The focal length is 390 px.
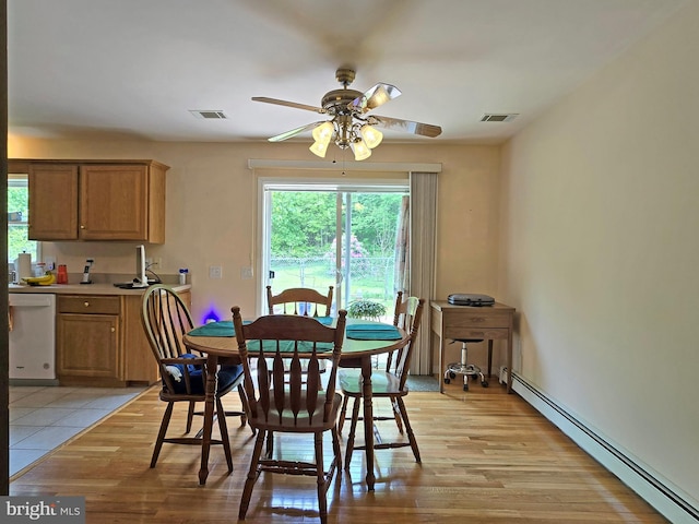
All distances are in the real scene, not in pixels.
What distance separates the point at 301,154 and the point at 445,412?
9.06ft

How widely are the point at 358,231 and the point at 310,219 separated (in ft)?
1.71

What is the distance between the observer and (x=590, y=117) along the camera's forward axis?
251 centimetres

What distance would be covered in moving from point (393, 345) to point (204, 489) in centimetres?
123

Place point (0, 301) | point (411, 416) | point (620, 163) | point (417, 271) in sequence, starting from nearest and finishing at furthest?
point (0, 301), point (620, 163), point (411, 416), point (417, 271)

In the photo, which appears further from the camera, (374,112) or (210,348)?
(374,112)

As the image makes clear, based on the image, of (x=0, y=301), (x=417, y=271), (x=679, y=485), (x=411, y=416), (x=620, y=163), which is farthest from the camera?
(x=417, y=271)

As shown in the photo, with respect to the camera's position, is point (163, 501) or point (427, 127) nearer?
point (163, 501)

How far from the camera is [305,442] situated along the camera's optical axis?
100 inches

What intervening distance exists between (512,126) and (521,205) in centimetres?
70

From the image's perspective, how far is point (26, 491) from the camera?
1.99 m

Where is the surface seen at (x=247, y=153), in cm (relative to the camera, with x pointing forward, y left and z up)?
(405, 105, 112)

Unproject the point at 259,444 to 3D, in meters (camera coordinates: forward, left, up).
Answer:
(1.88, 0.43, -0.87)

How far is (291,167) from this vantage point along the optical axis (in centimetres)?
404

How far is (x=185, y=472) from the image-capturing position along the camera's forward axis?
2.21 meters

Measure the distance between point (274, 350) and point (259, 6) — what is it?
164cm

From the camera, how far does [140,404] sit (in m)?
3.16

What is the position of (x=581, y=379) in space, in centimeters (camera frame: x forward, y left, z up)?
(258, -152, -77)

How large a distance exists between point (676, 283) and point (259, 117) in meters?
3.00

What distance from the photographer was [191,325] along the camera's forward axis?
2.72 metres

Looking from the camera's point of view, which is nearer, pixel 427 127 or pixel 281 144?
pixel 427 127

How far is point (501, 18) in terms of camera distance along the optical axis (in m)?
1.88

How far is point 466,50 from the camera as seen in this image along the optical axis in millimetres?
2201
